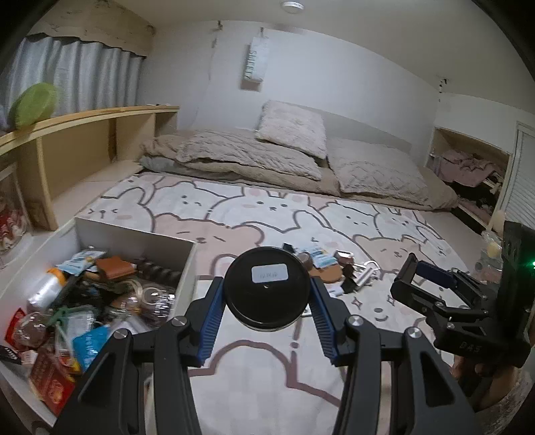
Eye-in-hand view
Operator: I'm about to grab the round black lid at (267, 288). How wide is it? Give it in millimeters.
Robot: 47 mm
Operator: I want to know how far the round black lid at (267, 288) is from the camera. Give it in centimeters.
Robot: 10.8 cm
